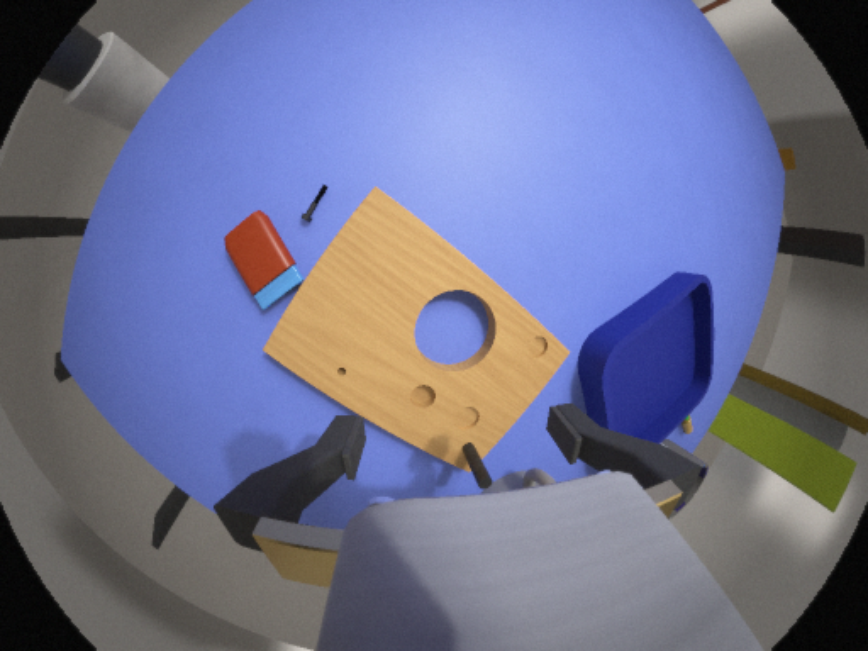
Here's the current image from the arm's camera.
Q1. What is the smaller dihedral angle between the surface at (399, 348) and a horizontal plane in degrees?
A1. 0°

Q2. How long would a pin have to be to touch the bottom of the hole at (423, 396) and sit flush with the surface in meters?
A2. 0.008 metres

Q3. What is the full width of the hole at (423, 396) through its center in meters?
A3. 0.016 metres

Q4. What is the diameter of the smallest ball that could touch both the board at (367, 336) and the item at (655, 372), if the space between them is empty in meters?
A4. 0.020 metres

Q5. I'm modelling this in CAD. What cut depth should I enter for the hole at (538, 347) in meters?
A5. 0.003 metres

